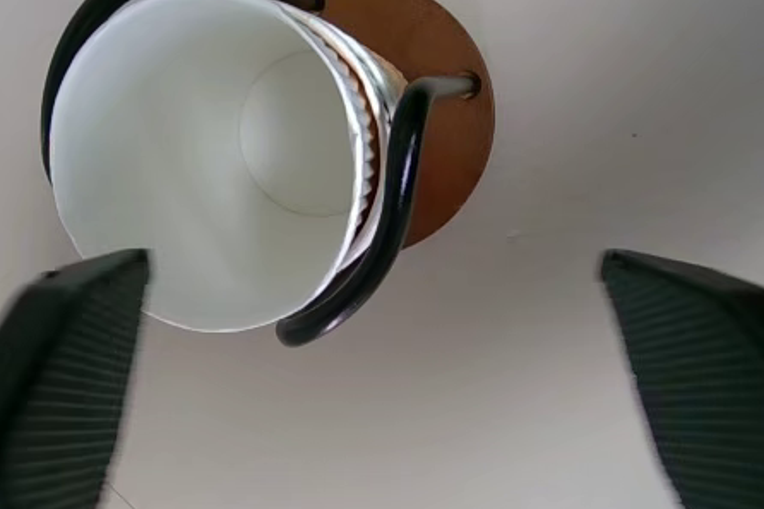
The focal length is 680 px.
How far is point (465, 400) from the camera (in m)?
0.271
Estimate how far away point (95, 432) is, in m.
0.078
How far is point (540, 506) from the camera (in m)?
0.272
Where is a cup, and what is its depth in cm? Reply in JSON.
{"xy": [226, 134], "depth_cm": 23.3}
